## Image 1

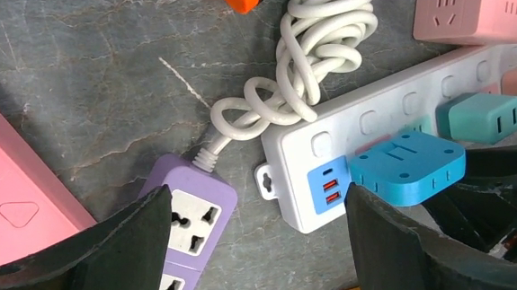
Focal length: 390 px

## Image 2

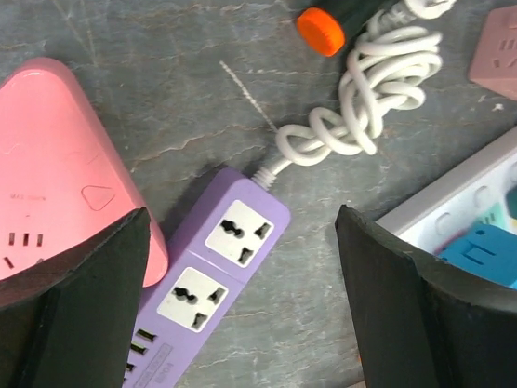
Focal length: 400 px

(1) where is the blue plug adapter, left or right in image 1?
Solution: right
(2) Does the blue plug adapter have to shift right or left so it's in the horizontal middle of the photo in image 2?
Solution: left
